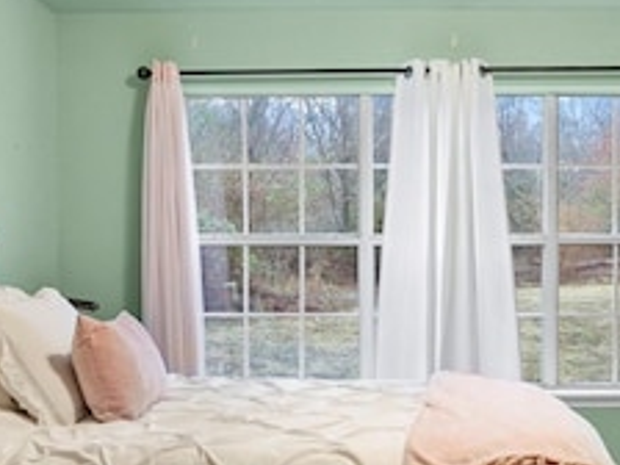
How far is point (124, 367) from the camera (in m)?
2.014
